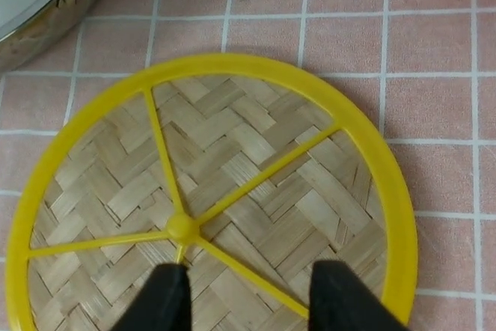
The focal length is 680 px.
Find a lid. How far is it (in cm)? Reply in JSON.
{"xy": [218, 169], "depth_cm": 36.2}
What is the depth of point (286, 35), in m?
0.407
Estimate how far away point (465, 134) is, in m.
0.360
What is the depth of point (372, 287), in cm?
32.7
